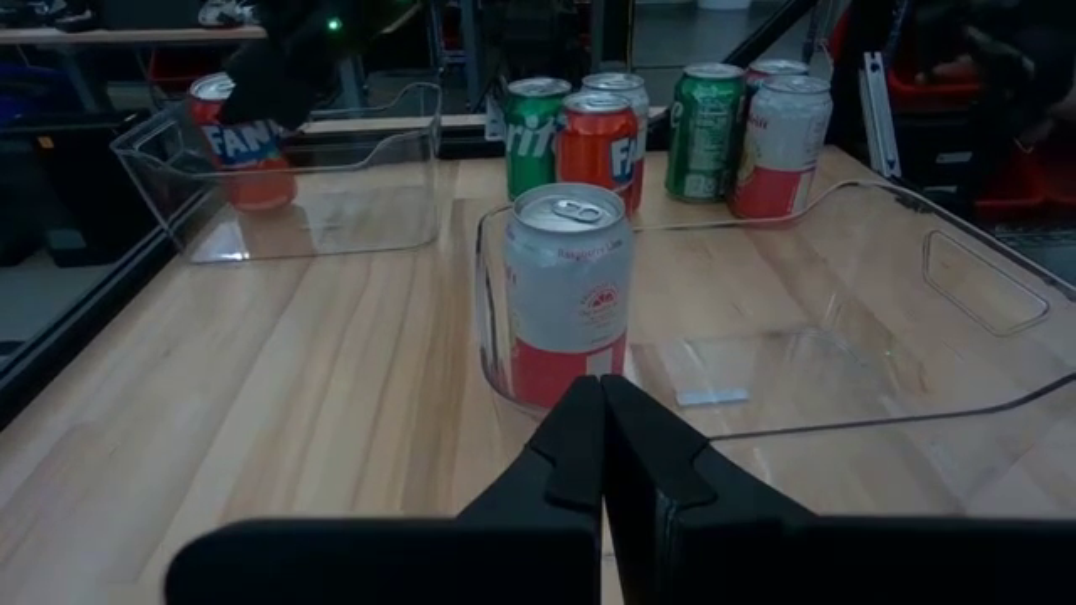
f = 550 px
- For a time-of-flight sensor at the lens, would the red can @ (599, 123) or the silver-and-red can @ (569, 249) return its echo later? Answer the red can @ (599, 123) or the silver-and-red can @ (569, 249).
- the red can
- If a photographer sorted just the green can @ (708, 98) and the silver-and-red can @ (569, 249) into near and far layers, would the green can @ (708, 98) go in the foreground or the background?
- the background
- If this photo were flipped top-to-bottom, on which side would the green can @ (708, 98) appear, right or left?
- right
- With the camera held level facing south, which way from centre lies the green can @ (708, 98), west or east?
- west
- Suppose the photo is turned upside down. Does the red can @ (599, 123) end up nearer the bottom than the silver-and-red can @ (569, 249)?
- yes
